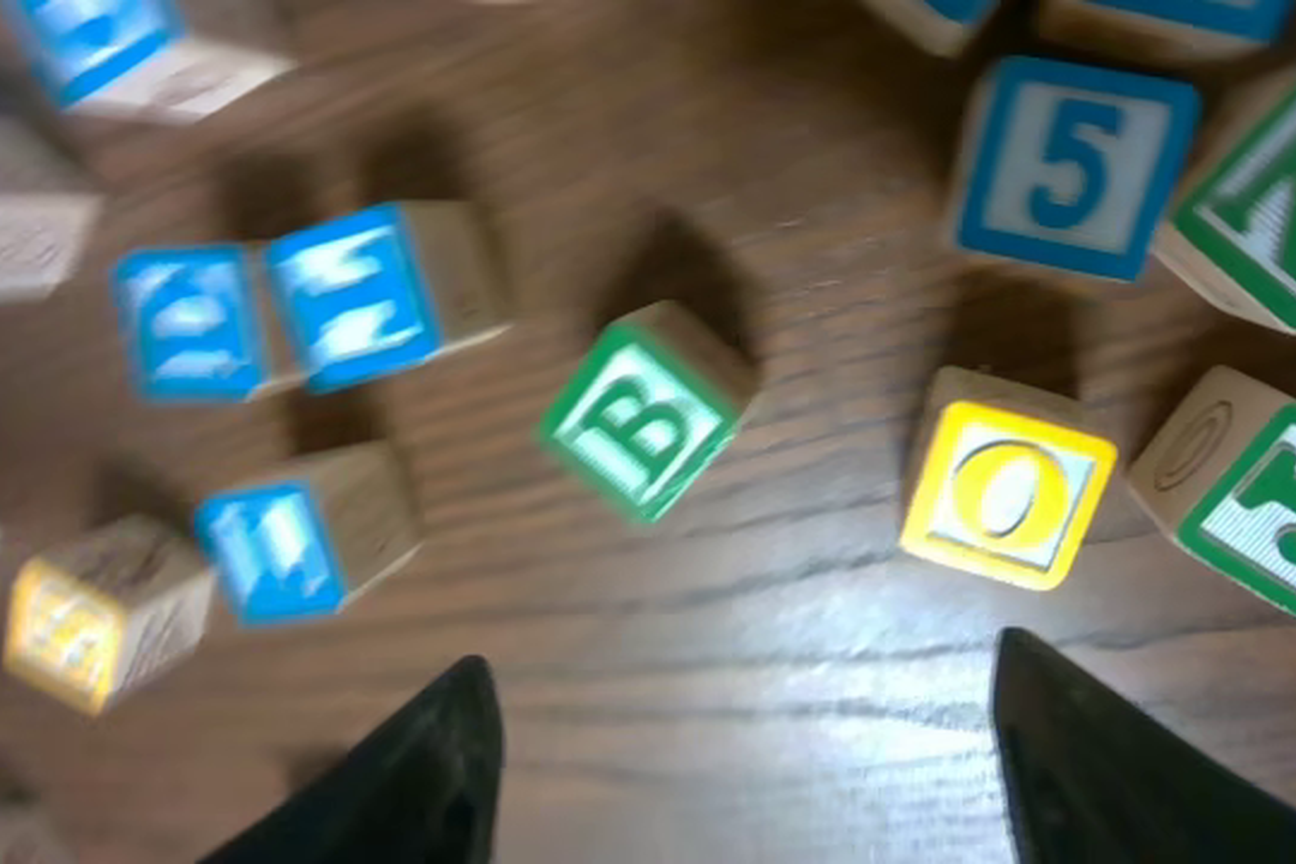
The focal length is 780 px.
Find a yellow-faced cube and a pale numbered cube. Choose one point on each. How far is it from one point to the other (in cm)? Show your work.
Yellow-faced cube: at (111, 596), depth ≈ 19.4 cm
Pale numbered cube: at (1076, 142), depth ≈ 11.9 cm
Offset across the image ≈ 22.5 cm
Depth offset = 19.4 − 11.9 = 7.5 cm
Total distance = √(offset across the image² + depth offset²) = √(22.5² + 7.5²) = 23.7 cm
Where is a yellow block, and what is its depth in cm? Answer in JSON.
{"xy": [68, 620], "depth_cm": 19.3}
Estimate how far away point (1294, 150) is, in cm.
11.3
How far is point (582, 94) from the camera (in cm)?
16.3
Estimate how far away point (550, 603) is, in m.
0.199
